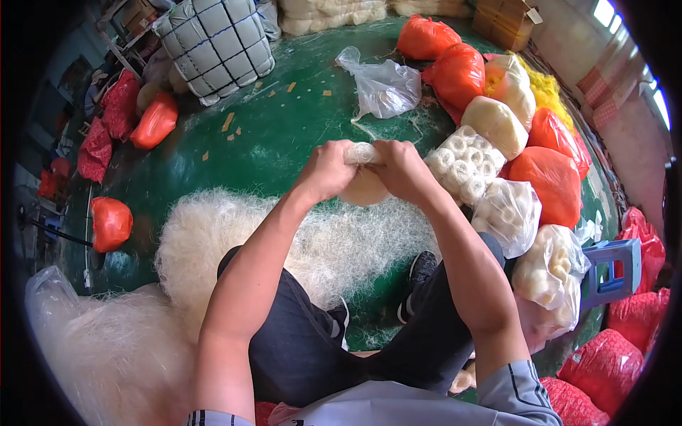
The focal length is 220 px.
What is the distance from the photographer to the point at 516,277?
2.270 feet

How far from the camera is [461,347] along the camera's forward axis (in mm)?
312

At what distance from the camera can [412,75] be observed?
38.51 inches

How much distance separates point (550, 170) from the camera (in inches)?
25.01

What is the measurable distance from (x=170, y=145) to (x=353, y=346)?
1.620 metres

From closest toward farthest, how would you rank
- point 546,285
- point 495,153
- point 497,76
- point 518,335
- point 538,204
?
point 518,335 → point 546,285 → point 538,204 → point 495,153 → point 497,76

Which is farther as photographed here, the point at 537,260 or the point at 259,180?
the point at 259,180

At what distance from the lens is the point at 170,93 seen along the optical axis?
110.5cm

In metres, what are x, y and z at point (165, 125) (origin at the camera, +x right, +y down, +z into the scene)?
(-1.265, -0.621, 1.028)

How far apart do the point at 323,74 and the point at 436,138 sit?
78.5 centimetres

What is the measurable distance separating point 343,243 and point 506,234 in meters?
0.646

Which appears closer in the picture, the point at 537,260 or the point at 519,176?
the point at 537,260

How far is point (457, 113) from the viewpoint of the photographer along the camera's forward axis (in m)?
0.940

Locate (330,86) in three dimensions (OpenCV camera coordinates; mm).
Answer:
(-89, -725, 1090)

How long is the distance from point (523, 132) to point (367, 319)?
1096 millimetres

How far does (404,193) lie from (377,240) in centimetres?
53.3

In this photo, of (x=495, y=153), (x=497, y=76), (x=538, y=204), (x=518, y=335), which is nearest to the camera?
(x=518, y=335)

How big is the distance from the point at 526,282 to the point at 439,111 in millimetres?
946

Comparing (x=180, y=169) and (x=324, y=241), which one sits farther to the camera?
(x=180, y=169)

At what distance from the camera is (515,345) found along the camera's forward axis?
0.621 ft

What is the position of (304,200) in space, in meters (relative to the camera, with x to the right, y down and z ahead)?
(-0.056, -0.019, 0.289)

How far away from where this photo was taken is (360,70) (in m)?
1.042

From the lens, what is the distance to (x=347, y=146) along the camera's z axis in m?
0.334
